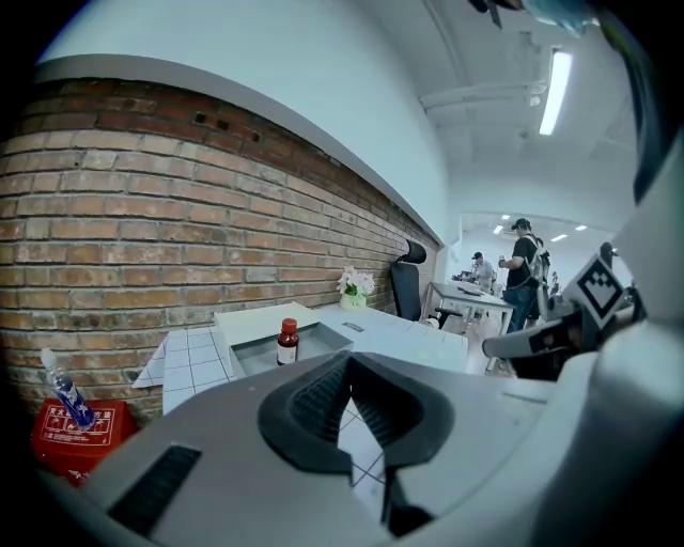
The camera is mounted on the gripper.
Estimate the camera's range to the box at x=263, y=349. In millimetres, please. 330 mm
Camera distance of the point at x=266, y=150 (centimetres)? 45.4 cm
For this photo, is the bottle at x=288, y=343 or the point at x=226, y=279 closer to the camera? the bottle at x=288, y=343
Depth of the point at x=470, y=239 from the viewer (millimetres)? 3364 mm
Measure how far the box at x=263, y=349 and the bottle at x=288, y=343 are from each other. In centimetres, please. 8.9 cm
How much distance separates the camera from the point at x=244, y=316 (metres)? 0.365 m
